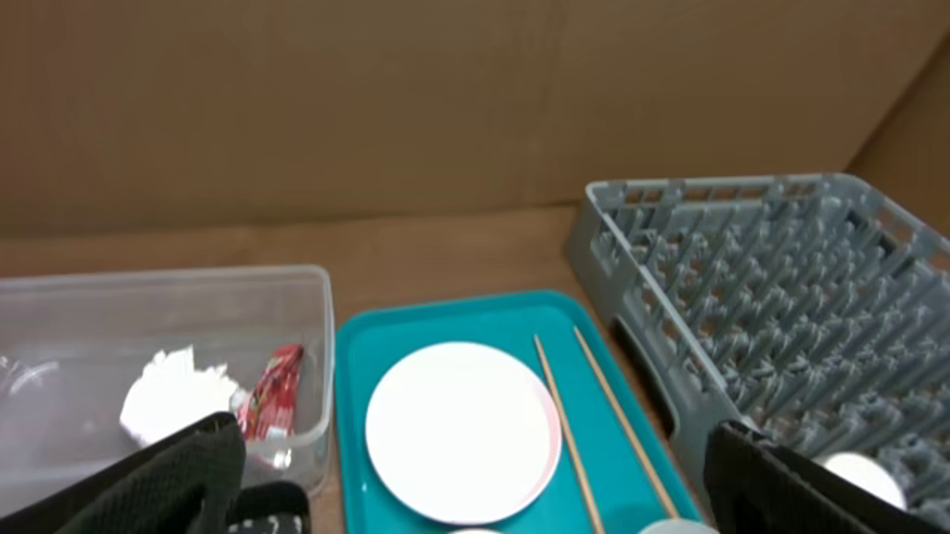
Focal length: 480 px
<question>do i go right to grab the plate at x=463, y=424? Return a boolean.</question>
<answer>False</answer>
<question>How far forward, along the gripper's axis, is the plate at x=463, y=424 from the tips of the jaws? In cm, please. A rough figure will do. Don't use digits.</question>
<answer>Twenty-nine centimetres</answer>
